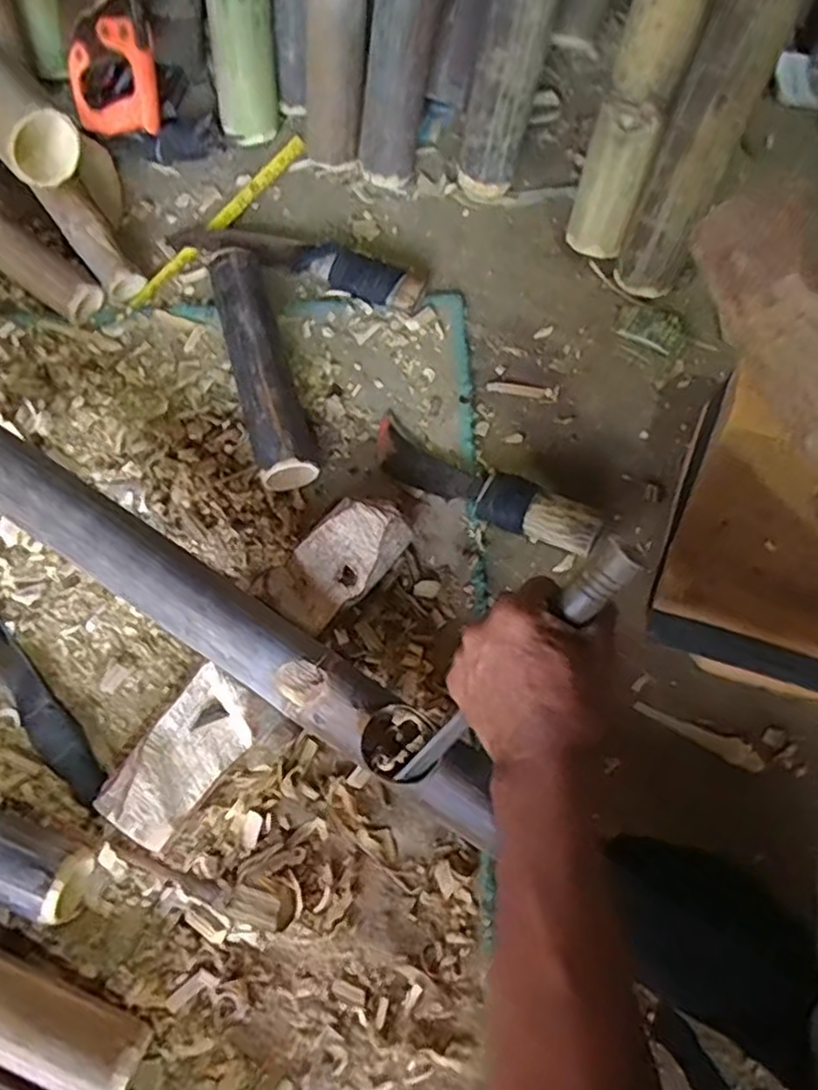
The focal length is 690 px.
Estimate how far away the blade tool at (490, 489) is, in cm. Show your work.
Opposite edges: (378, 441), (595, 542)
Physical span parallel to the image plane: about 22.6 cm
Span in pixels = sqrt((595 - 378)^2 + (542 - 441)^2) = 239 px
Depth = focal length * physical span / span in pixels = 690 * 22.6 / 239 = 65.2 cm
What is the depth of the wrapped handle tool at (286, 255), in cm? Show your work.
Opposite edges: (186, 229), (422, 296)
Physical span parallel to the image plane: about 27.2 cm
Span in pixels = sqrt((422 - 186)^2 + (296 - 229)^2) = 245 px
Depth = focal length * physical span / span in pixels = 690 * 27.2 / 245 = 76.6 cm
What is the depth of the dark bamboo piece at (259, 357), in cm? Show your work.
Opposite edges: (229, 251), (298, 490)
Physical span parallel to the image plane: about 25.0 cm
Span in pixels = sqrt((298 - 229)^2 + (490 - 251)^2) = 249 px
Depth = focal length * physical span / span in pixels = 690 * 25.0 / 249 = 69.3 cm
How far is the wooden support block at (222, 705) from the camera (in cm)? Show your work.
Opposite edges: (393, 509), (135, 843)
Physical span parallel to the image plane: about 35.7 cm
Span in pixels = sqrt((393 - 135)^2 + (843 - 509)^2) = 422 px
Depth = focal length * physical span / span in pixels = 690 * 35.7 / 422 = 58.4 cm
